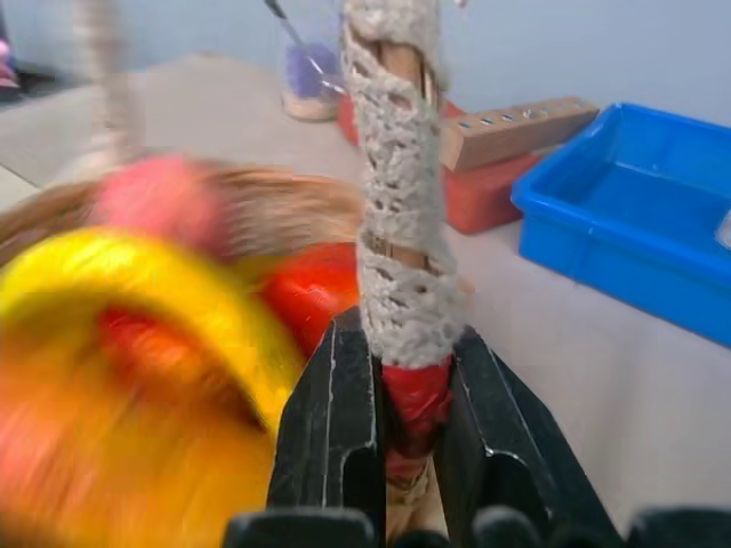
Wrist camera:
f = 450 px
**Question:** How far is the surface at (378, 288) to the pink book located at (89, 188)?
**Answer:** no pink book in view

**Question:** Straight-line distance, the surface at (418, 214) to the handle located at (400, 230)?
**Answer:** 0.3 cm

